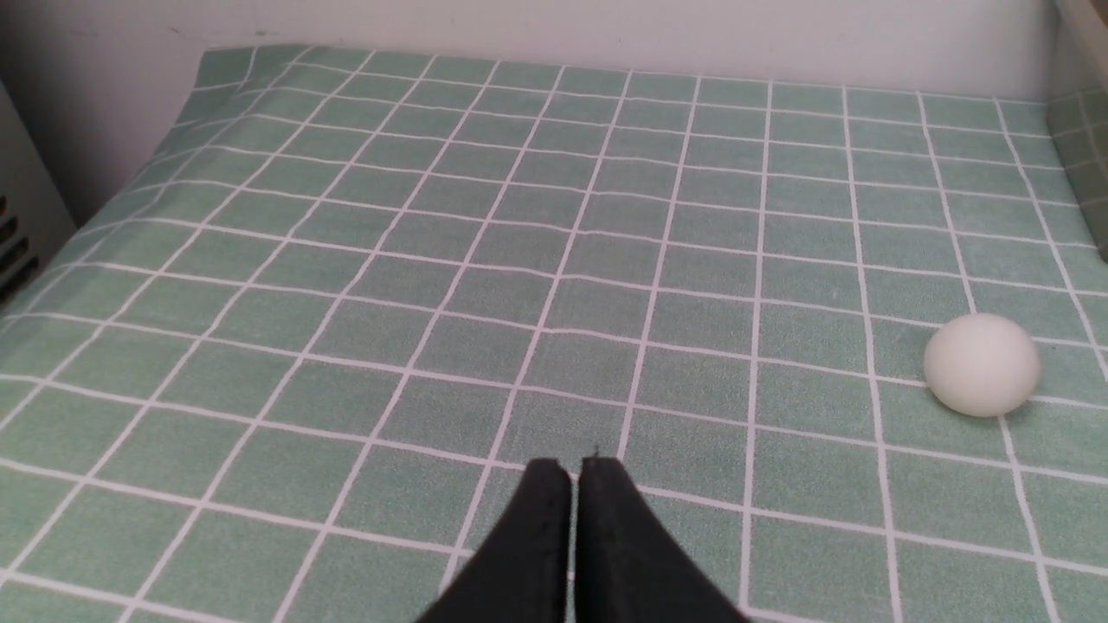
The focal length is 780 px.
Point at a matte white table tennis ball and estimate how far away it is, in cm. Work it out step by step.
Pixel: (982, 366)
Edges: (982, 313), (982, 416)
Span in pixels = 416 − 313 = 103 px
Real span ≈ 3.8 cm
Distance = focal length × real span ÷ span in pixels = 780 × 3.8 ÷ 103 = 28.8 cm
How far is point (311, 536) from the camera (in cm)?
25.9
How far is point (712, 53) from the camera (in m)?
0.502
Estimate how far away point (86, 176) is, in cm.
67.3
